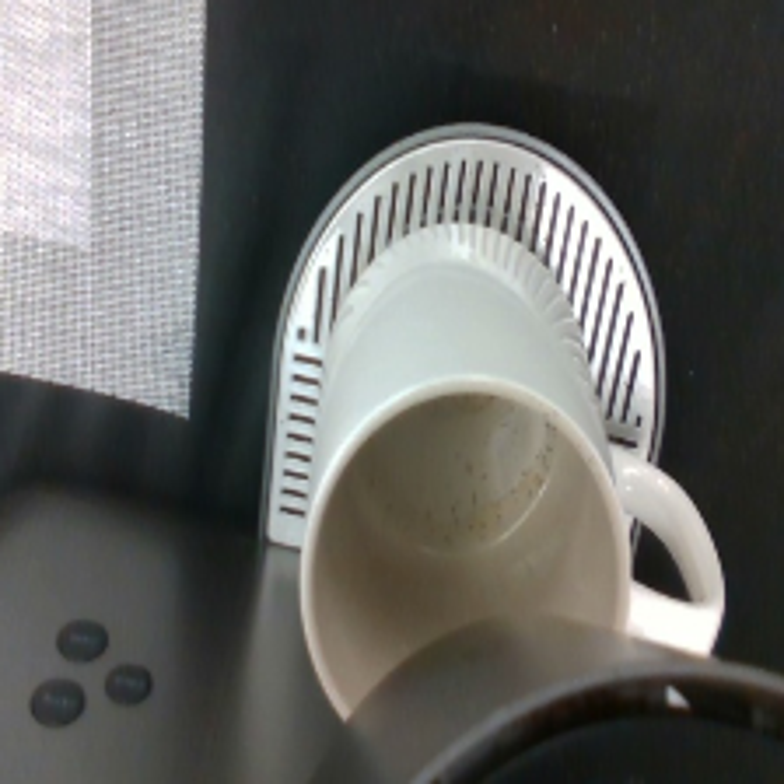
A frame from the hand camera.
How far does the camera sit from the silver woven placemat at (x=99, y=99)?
324 mm
